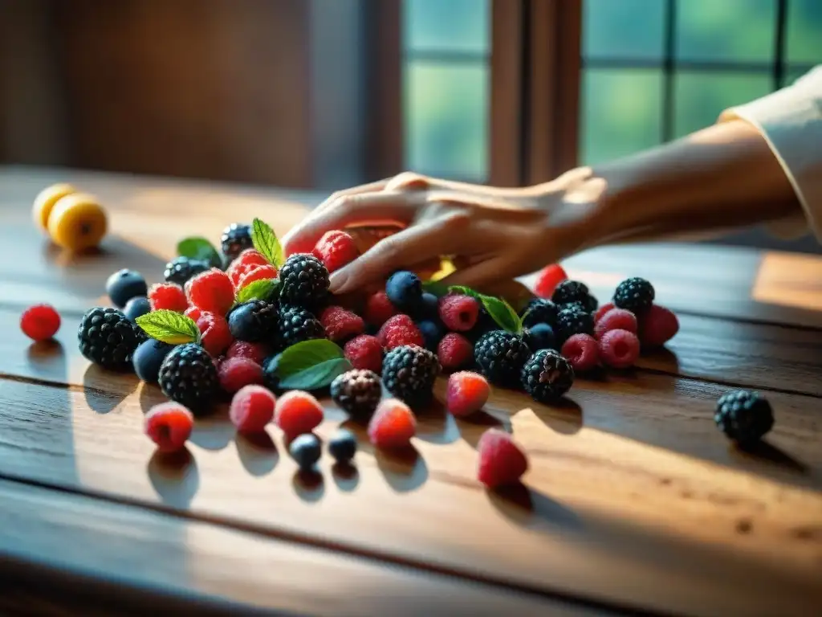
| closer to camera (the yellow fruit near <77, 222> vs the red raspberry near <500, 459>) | The red raspberry. |
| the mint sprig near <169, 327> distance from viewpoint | 0.616m. |
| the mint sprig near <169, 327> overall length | 0.025m. |
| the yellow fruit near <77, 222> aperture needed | 0.030m. |
